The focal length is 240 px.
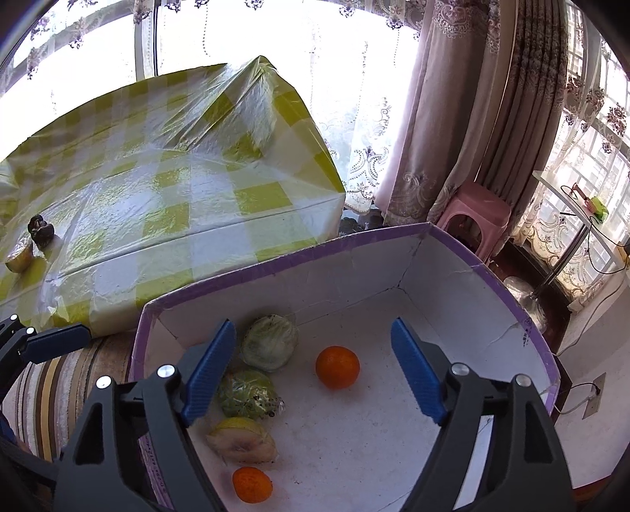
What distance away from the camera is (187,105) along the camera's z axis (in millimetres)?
405

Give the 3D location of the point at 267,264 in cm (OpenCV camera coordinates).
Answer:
(-3.8, 0.4, 19.6)

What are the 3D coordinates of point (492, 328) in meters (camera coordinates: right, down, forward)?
(0.198, 0.076, 0.208)

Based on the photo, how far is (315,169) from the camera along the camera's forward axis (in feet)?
0.92

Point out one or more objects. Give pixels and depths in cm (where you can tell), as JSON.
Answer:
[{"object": "cut yellowish fruit", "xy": [242, 440], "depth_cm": 15.2}, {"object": "pink stool", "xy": [475, 214], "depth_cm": 84.1}, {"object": "dark fruit", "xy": [41, 230]}, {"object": "darker green wrapped fruit", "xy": [246, 395], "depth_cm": 18.9}, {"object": "yellow checked cloth", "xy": [177, 177], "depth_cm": 29.9}, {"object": "pale green wrapped fruit", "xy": [270, 342], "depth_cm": 22.7}]

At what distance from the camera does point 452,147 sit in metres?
0.79

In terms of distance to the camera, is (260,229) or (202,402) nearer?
(202,402)

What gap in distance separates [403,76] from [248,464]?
116.8 centimetres

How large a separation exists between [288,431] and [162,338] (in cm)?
14.8

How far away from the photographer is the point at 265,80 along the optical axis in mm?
285

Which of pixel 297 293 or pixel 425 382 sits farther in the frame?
pixel 297 293

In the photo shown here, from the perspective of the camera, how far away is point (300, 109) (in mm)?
281

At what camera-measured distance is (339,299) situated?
0.29m

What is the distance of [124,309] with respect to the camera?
15.7 cm

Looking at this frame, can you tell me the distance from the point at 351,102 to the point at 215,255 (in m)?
0.86

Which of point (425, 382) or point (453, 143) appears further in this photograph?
point (453, 143)

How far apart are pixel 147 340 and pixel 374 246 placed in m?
0.23

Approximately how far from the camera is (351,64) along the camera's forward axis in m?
0.65
